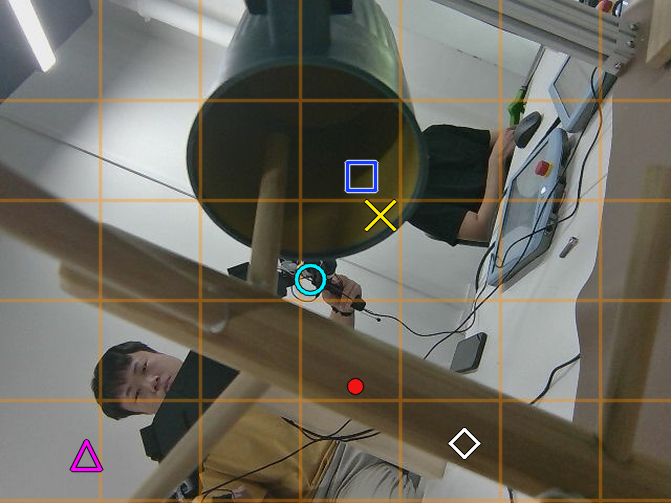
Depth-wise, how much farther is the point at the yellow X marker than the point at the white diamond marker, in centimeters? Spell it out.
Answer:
Five centimetres.
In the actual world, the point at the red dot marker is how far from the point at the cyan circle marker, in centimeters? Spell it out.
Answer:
One hundred ten centimetres.
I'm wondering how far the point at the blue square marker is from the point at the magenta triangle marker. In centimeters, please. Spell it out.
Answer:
Two hundred thirty-two centimetres.
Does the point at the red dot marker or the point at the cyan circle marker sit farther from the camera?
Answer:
The point at the cyan circle marker.
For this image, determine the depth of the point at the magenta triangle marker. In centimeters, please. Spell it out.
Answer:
Two hundred six centimetres.
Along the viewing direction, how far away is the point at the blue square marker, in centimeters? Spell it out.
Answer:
Twenty centimetres.
